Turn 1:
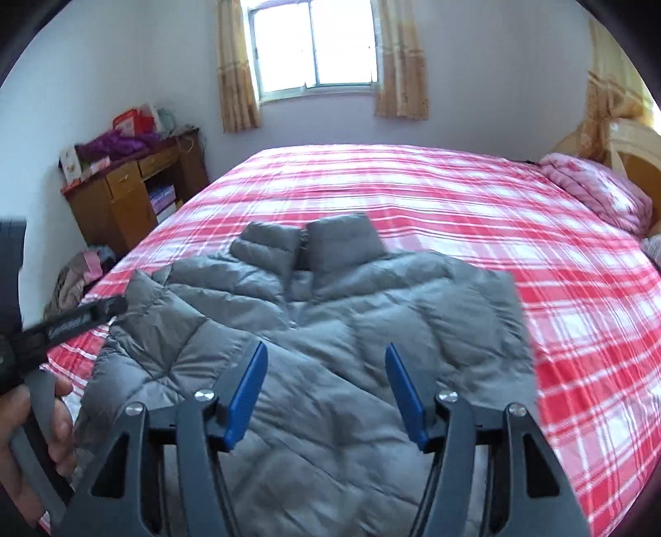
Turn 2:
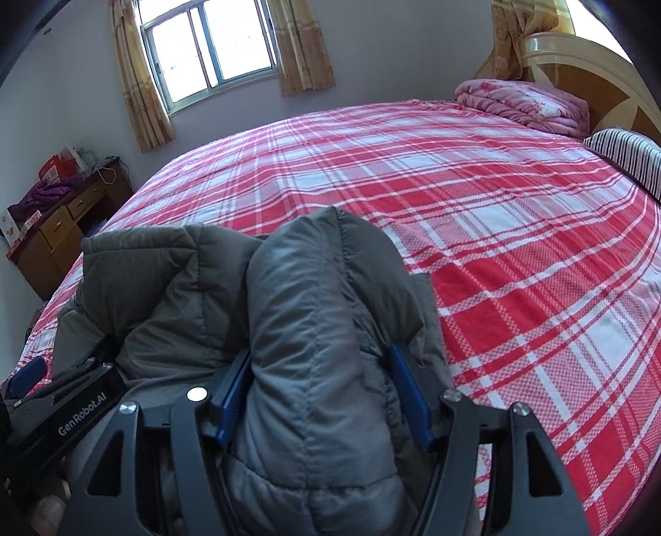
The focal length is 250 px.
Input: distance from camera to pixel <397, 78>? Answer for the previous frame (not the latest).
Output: 127.2 centimetres
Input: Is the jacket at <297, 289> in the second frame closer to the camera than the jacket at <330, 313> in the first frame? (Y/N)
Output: Y
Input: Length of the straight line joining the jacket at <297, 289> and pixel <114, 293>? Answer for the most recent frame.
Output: 10.1 centimetres
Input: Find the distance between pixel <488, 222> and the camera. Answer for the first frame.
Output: 41.6 centimetres
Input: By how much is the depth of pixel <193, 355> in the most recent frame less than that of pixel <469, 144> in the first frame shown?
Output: 143.0 centimetres
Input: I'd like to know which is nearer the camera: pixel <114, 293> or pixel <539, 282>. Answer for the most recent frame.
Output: Pixel <114, 293>
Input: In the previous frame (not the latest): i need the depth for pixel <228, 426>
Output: 6.4 centimetres
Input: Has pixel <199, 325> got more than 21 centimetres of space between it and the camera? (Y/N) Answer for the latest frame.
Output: N
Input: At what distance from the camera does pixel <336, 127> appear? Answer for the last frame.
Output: 61.3 centimetres
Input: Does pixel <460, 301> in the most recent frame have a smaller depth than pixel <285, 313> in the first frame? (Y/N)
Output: Y
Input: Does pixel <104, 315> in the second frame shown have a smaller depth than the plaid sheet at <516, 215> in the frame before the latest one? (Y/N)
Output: Y
